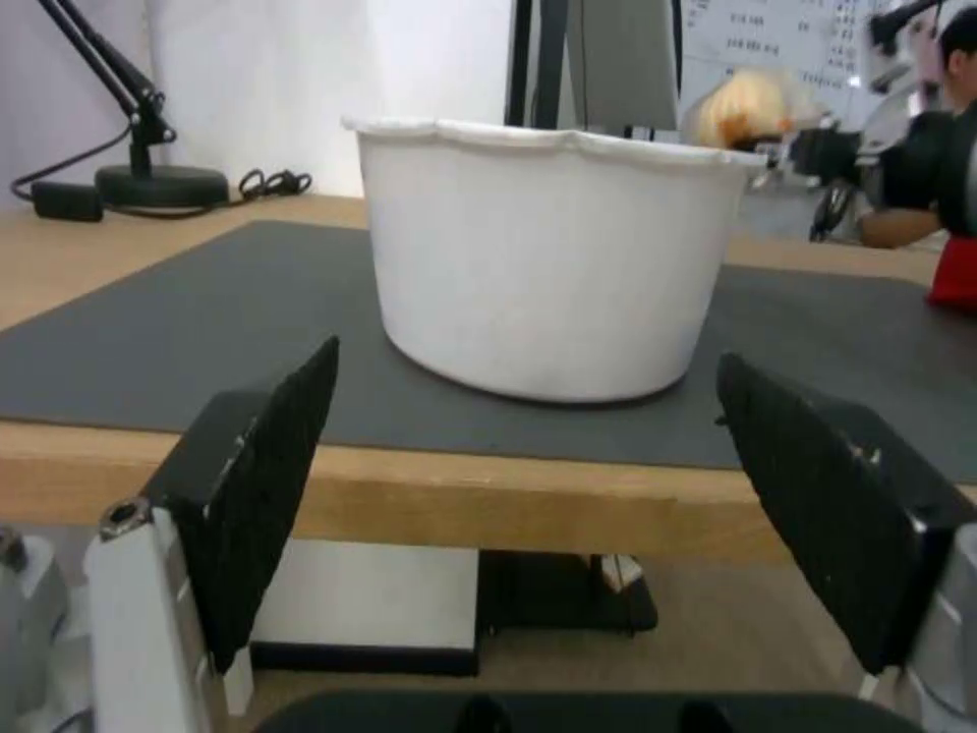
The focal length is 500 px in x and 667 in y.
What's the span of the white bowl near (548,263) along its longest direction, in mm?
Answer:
About 177 mm.
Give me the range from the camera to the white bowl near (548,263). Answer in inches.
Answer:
About 8.5 in.
